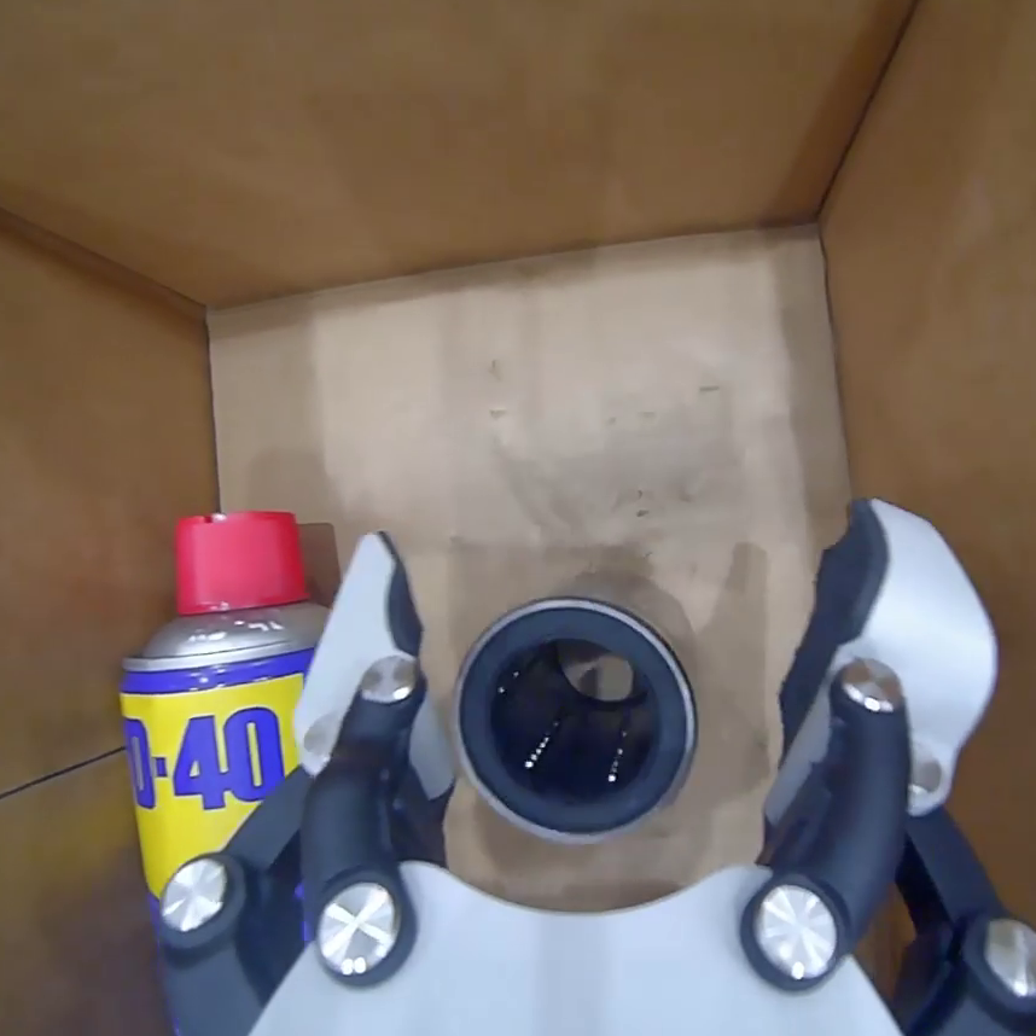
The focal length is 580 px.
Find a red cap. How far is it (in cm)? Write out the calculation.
Position in the image: (232, 563)
Endpoints: (233, 514), (244, 609)
Span in the image = sqrt((244 - 233)**2 + (609 - 514)**2) = 96 px
Real span ~ 2.6 cm
Depth = focal length * real span / span in the image = 580 * 2.6 / 96 = 15.7 cm
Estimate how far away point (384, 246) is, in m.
0.18
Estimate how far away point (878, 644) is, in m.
0.08
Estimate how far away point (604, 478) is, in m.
0.19
